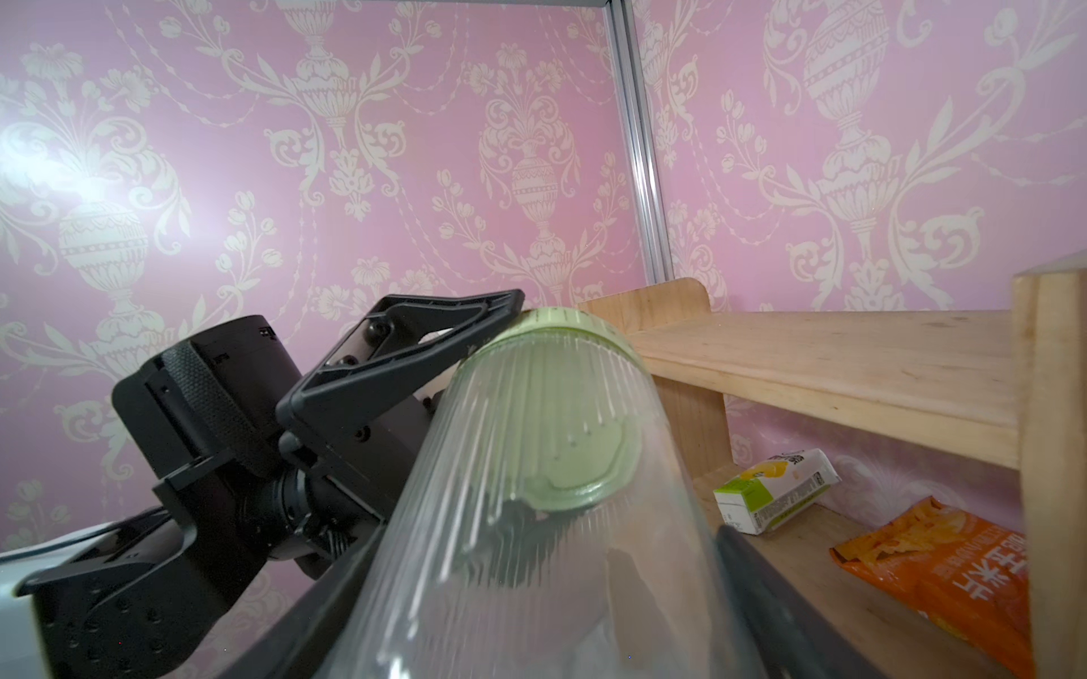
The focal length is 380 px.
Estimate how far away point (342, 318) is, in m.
0.55
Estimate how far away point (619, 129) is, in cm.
68.9
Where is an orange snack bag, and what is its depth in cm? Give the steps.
Position in the image: (945, 559)
Edges: (928, 618), (988, 522)
Apparent size = √((988 - 928)² + (618 - 522)²) = 113 px
Physical size ≈ 8.9 cm
Depth = focal length · physical size / apparent size = 380 · 8.9 / 113 = 29.9 cm
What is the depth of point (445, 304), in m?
0.16
